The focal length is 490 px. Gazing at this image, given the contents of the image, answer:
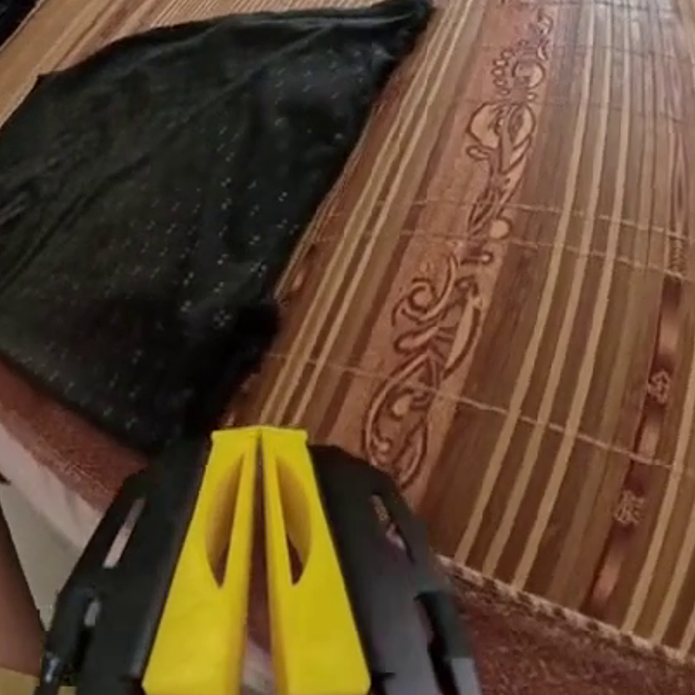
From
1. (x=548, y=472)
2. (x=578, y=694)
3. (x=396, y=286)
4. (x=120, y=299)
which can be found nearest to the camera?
(x=578, y=694)

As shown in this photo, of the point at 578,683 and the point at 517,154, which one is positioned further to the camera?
the point at 517,154

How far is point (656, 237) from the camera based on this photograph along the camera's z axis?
0.705ft

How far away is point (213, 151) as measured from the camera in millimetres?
395

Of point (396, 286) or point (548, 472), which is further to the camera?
point (396, 286)

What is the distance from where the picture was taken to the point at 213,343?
0.991 feet

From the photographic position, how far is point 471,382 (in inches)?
8.69

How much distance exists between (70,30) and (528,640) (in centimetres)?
113.5

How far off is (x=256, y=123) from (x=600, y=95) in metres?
0.263

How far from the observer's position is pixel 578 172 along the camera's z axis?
0.808 feet

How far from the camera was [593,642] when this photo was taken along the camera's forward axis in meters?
0.153

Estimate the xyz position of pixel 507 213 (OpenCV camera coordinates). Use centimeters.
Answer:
(8.6, -7.0, 25.2)

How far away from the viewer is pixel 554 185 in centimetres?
24.8

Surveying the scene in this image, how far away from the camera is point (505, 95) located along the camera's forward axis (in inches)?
11.53

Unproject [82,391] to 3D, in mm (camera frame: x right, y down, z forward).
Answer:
(-201, 33, 334)

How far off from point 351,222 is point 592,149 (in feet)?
0.493

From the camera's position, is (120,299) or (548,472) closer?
(548,472)

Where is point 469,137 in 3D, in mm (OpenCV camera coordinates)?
(79, -129, 290)

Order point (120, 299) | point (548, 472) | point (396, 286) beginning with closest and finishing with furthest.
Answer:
point (548, 472) → point (396, 286) → point (120, 299)

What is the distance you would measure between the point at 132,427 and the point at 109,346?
0.079 metres

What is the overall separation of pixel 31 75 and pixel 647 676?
112.0 cm

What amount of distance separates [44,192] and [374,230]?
43.9cm

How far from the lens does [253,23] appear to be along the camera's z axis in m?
0.470
